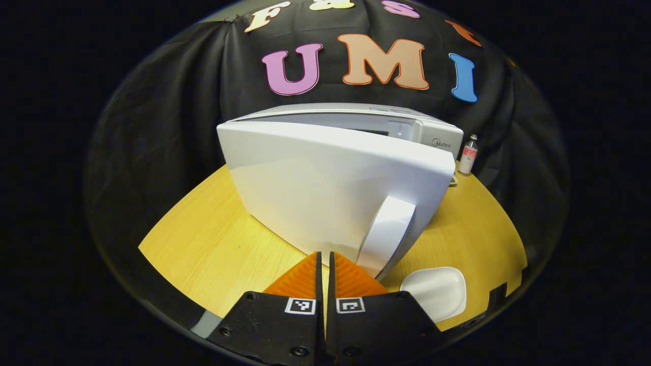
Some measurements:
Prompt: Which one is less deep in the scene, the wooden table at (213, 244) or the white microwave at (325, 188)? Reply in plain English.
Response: The white microwave, it seems.

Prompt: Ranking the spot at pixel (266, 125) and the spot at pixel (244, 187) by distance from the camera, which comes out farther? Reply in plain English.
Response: It's the spot at pixel (244, 187).

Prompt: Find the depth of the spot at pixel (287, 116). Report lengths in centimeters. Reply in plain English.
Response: 22.3 cm.

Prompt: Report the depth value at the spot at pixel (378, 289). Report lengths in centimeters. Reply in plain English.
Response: About 8.0 cm.

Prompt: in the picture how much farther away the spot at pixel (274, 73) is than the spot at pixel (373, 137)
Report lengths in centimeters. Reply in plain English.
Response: About 41.9 cm further away.

